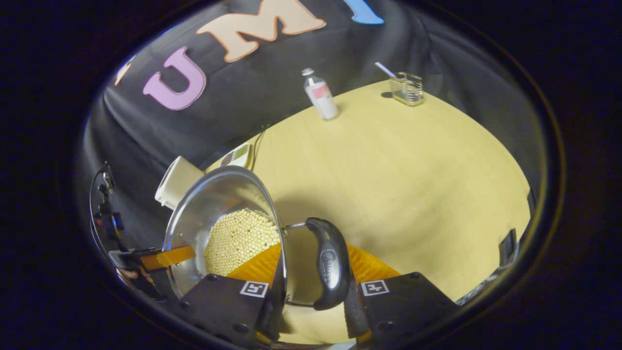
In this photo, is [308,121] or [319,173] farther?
[308,121]

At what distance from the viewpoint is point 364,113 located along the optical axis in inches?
15.95

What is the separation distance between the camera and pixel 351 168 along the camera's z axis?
310 millimetres

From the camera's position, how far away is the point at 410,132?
0.989 ft

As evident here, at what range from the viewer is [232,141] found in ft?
1.90

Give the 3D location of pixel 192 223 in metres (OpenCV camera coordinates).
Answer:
(-0.226, 0.096, 0.222)

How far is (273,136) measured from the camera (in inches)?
20.04

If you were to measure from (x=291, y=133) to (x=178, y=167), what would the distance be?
449 millimetres

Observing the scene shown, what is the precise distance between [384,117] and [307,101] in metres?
0.31

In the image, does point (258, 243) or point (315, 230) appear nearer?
point (315, 230)

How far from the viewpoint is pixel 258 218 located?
0.678 feet

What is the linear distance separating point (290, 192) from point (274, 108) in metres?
0.40

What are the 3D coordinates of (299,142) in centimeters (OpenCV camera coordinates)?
(-3.5, -11.9, 43.2)

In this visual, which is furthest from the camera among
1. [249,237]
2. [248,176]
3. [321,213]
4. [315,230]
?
[321,213]

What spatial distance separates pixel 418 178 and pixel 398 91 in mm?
326

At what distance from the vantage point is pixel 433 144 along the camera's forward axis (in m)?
0.26

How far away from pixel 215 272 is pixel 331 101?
0.52 m

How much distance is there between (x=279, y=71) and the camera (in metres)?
0.41

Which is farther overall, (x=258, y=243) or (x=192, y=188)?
(x=192, y=188)

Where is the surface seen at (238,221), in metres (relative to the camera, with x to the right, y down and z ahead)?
(-0.115, 0.076, 0.219)

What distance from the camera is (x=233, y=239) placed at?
0.20 metres

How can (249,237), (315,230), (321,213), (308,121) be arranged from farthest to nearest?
(308,121) > (321,213) > (249,237) > (315,230)

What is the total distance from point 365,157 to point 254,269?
0.976 ft
